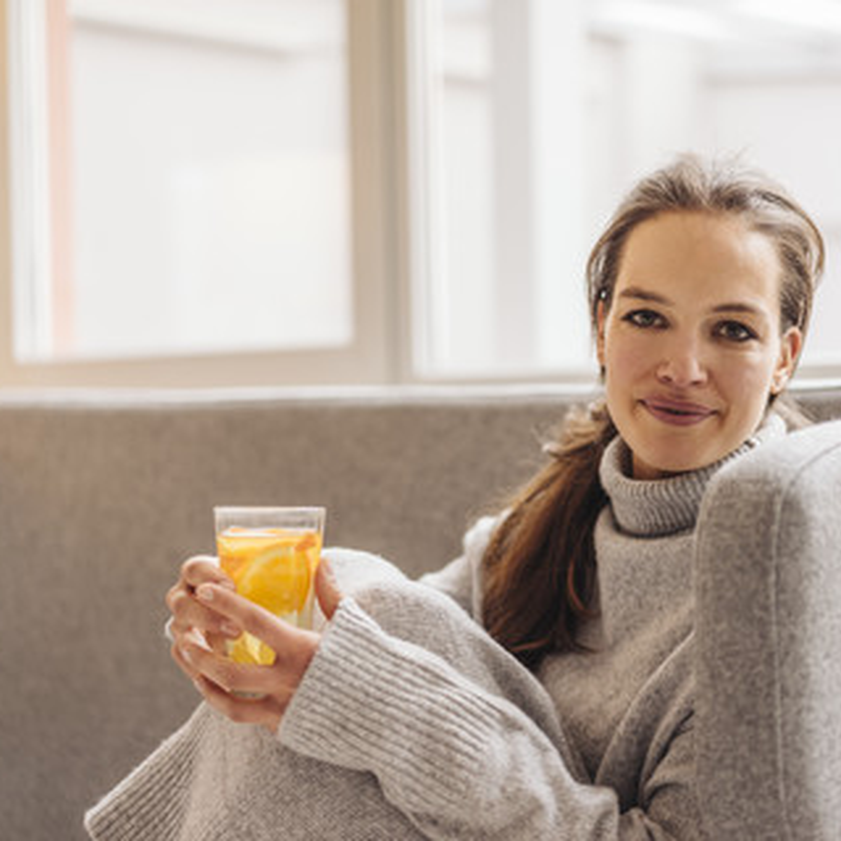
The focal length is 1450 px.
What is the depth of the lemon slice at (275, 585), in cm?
119.1
